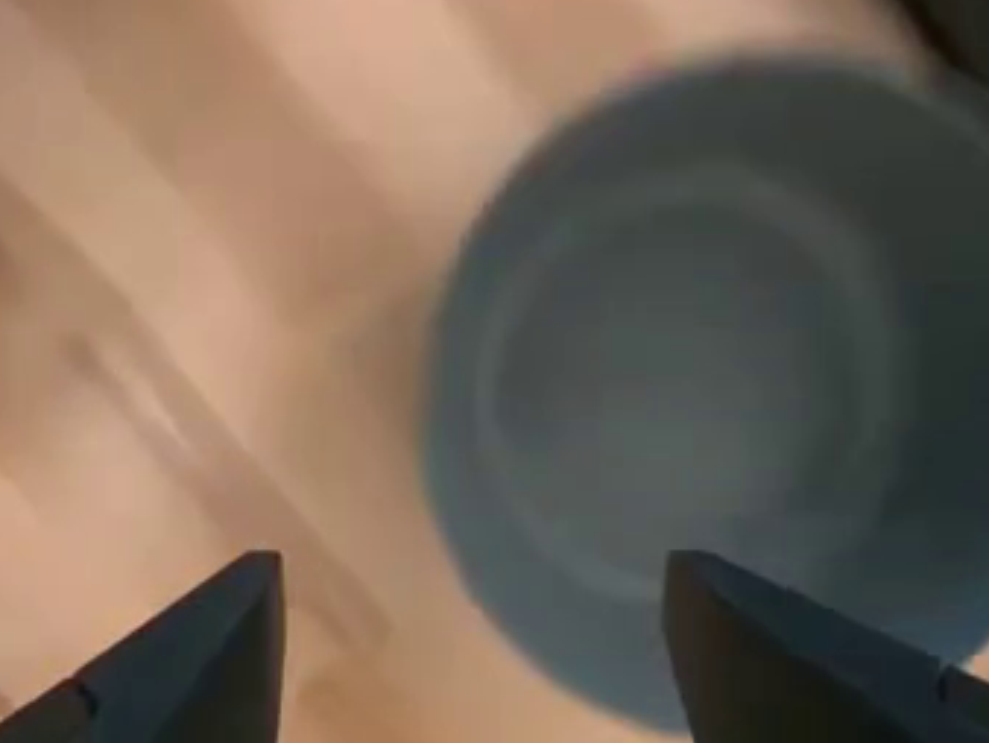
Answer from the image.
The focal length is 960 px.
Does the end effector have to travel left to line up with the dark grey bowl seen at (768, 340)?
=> No
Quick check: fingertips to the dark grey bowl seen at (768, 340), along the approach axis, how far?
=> 6.4 in
